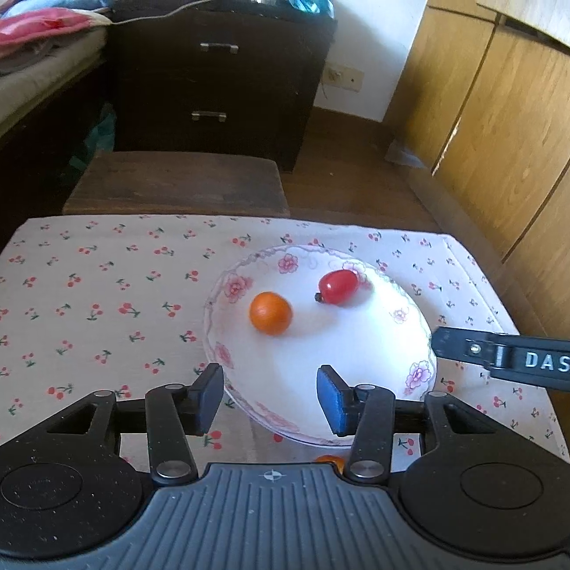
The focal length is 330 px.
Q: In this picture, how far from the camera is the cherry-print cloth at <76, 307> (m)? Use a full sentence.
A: The camera is separated from the cherry-print cloth at <76, 307> by 0.245 m.
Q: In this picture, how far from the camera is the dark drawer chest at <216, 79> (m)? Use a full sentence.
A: The camera is separated from the dark drawer chest at <216, 79> by 0.703 m.
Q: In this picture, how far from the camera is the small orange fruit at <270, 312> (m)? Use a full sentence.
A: The camera is separated from the small orange fruit at <270, 312> by 0.245 m.
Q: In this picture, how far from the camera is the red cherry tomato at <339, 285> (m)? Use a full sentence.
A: The camera is separated from the red cherry tomato at <339, 285> by 0.280 m.
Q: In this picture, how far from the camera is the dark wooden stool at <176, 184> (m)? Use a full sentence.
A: The camera is separated from the dark wooden stool at <176, 184> by 0.388 m.
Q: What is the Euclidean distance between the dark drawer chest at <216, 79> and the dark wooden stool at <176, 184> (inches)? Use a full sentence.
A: distance from the dark drawer chest at <216, 79> to the dark wooden stool at <176, 184> is roughly 20.7 in
